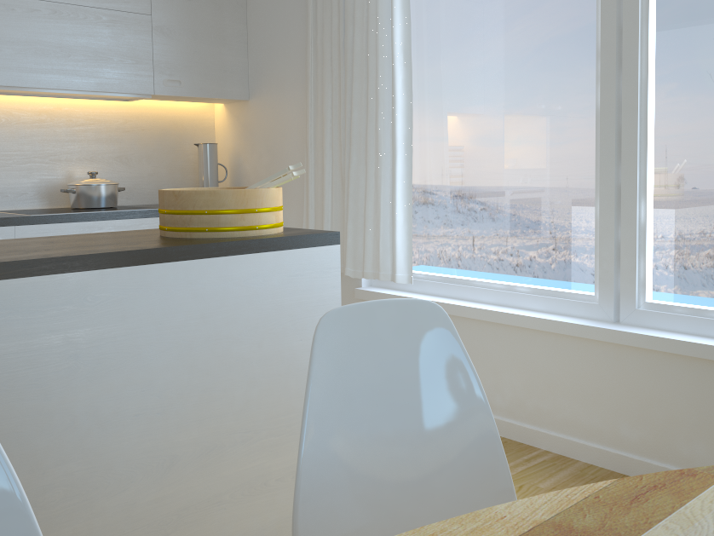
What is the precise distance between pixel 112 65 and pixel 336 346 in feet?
9.85

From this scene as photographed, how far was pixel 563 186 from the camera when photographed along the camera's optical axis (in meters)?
2.98

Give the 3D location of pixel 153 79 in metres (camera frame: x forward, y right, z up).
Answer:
(3.99, -1.08, 1.00)

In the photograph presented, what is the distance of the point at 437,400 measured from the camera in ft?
4.60

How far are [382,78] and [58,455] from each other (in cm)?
224

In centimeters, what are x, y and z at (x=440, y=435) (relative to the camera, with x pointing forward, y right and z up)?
(139, 15, -31)

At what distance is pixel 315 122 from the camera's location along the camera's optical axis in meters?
3.86

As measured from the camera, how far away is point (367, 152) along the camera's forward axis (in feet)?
11.5

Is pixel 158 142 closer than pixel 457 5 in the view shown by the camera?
No

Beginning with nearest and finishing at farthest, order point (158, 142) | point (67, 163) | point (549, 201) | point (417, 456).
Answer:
point (417, 456) < point (549, 201) < point (67, 163) < point (158, 142)

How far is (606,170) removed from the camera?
2801 millimetres

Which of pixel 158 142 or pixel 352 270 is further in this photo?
pixel 158 142

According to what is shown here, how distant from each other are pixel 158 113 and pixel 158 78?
0.46 metres

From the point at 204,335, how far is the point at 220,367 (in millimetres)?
107

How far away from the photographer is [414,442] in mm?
1383

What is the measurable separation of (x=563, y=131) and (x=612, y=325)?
2.56 ft

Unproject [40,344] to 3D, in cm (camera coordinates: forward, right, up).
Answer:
(174, -72, -17)

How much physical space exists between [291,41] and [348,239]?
1.21m

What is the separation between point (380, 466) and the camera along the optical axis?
135 centimetres

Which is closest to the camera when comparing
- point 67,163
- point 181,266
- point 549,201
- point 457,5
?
point 181,266

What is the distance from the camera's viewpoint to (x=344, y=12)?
142 inches

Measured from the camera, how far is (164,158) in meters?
4.49
